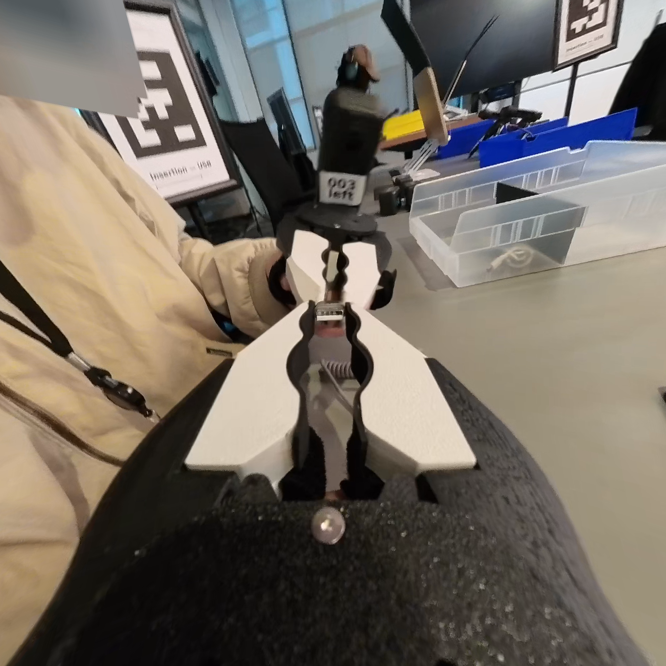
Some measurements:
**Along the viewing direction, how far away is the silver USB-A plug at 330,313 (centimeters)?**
It's about 13.9 centimeters away.

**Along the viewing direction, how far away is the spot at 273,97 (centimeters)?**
It's about 156.1 centimeters away.

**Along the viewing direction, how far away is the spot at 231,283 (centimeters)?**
It's about 34.2 centimeters away.

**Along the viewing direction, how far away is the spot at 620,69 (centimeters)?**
It's about 350.4 centimeters away.

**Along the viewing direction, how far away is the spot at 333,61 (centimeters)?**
It's about 393.8 centimeters away.

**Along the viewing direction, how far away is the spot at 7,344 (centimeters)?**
It's about 19.7 centimeters away.

